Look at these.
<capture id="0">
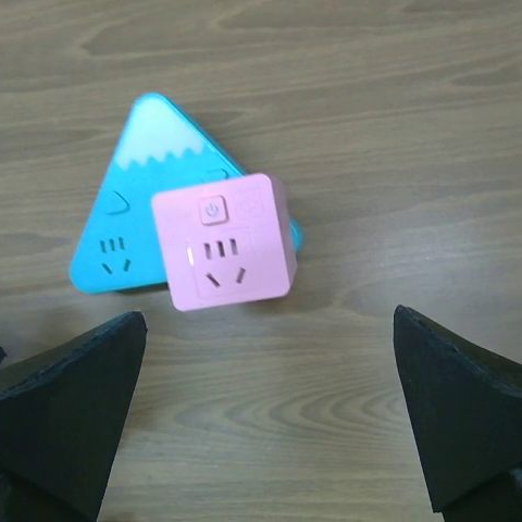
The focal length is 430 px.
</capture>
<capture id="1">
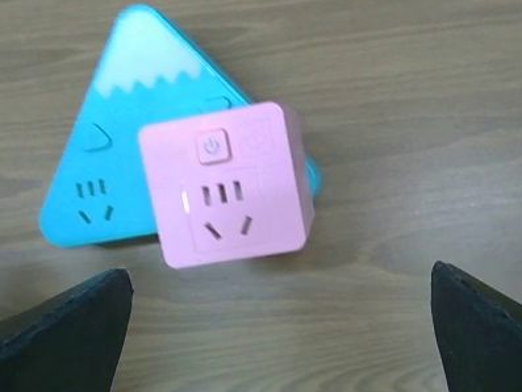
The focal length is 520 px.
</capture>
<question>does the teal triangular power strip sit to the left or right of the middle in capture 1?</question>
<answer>left</answer>
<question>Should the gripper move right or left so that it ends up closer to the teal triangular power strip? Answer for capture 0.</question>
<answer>left</answer>
